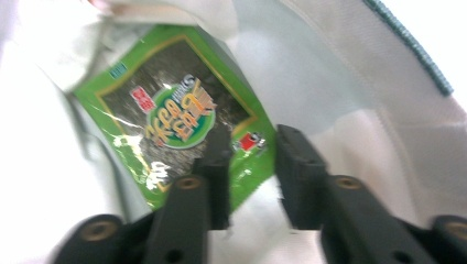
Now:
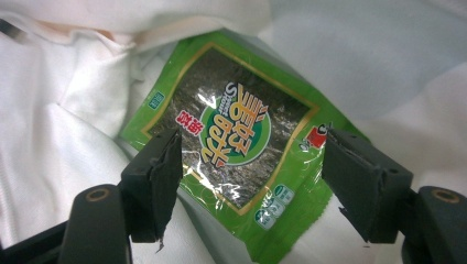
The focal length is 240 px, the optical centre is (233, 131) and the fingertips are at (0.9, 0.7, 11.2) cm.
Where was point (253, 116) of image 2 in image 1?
[201, 109]
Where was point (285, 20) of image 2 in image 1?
[249, 35]
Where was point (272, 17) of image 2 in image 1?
[239, 29]
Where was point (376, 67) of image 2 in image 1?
[306, 95]
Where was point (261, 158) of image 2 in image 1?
[196, 148]
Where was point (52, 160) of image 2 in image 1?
out of view
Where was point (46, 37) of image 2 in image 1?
out of view
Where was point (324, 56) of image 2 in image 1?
[270, 75]
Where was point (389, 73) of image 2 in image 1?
[314, 103]
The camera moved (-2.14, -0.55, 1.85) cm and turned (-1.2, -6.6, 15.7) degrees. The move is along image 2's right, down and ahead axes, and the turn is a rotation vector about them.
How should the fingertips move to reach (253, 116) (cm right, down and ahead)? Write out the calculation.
Match in image 1: (201, 109)
Lens distortion: small
Corrected for the turn = (201, 109) rotated by (1.2, 6.6, -15.7) degrees = (223, 110)
Shift in x = 223 − 253 = -30 px
Pixels from centre = 223 − 233 = -10 px
Depth = (focal length × move right − pixels from centre × move ahead) ÷ shift = (240 × (-2.14) − (-10) × 1.85) ÷ (-30) = (-513.6 − (-18.5)) ÷ (-30) = -495.1 ÷ (-30) = 16.5 cm
Right of the camera = (x − centre x) × depth ÷ focal length = (253 − 233) × 16.5 ÷ 240 = 1.4 cm
Down from the camera = (y − centre y) × depth ÷ focal length = (116 − 131) × 16.5 ÷ 240 = -1.0 cm
Offset = (right, down, depth) − fingertips = (1.4, -1.0, 16.5) − (0.9, 0.7, 11.2) = (0.5, -1.7, 5.3) cm
If I closed now, would that point be between the fingertips? no
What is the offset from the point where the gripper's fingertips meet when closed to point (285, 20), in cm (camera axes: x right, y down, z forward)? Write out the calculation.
Match in image 1: (249, 35)
Lens distortion: small
Corrected for the turn = (249, 35) rotated by (1.2, 6.6, -15.7) degrees = (249, 24)
Shift in x = 249 − 285 = -36 px
Pixels from centre = 249 − 233 = 16 px
Depth = (focal length × move right − pixels from centre × move ahead) ÷ shift = (240 × (-2.14) − 16 × 1.85) ÷ (-36) = (-513.6 − 29.6) ÷ (-36) = -543.2 ÷ (-36) = 15.1 cm
Right of the camera = (x − centre x) × depth ÷ focal length = (285 − 233) × 15.1 ÷ 240 = 3.3 cm
Down from the camera = (y − centre y) × depth ÷ focal length = (20 − 131) × 15.1 ÷ 240 = -7.0 cm
Offset = (right, down, depth) − fingertips = (3.3, -7.0, 15.1) − (0.9, 0.7, 11.2) = (2.4, -7.7, 3.9) cm
If I closed now, would that point be between the fingertips? no
